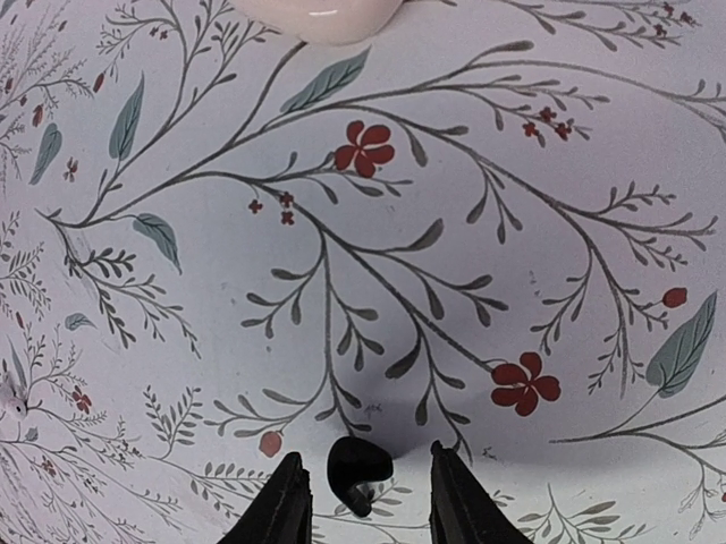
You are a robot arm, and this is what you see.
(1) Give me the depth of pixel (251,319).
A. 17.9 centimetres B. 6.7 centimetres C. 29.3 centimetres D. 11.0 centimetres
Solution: D
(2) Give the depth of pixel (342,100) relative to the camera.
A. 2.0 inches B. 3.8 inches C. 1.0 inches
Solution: B
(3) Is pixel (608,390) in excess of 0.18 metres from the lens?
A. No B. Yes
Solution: A
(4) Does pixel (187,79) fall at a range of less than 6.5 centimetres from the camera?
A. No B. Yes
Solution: A
